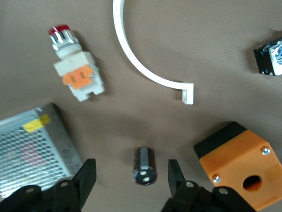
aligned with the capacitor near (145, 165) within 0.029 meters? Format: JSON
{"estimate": true}
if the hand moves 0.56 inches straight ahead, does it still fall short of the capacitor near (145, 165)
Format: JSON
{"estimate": true}
